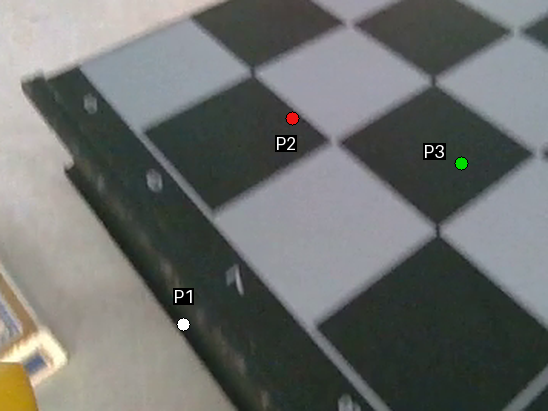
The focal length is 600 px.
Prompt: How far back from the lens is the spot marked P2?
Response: 6.8in

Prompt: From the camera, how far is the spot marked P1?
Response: 7.0in

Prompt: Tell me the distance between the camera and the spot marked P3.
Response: 6.2in

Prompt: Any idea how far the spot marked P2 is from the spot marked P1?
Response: 2.6in

